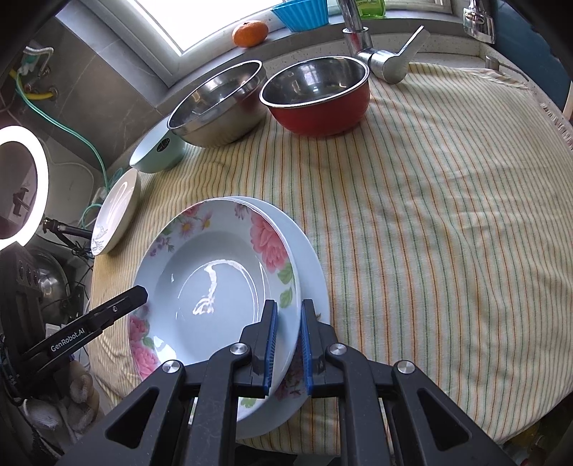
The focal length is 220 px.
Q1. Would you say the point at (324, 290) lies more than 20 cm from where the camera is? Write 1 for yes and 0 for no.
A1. 0

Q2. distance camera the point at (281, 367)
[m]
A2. 0.109 m, roughly.

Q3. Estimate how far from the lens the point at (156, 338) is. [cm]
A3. Its depth is about 17.3 cm.

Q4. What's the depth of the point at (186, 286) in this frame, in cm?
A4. Approximately 19.4 cm.

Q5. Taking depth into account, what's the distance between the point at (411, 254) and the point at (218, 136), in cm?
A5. Roughly 22.9 cm.

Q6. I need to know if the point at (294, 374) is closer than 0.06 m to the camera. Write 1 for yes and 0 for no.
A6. 0

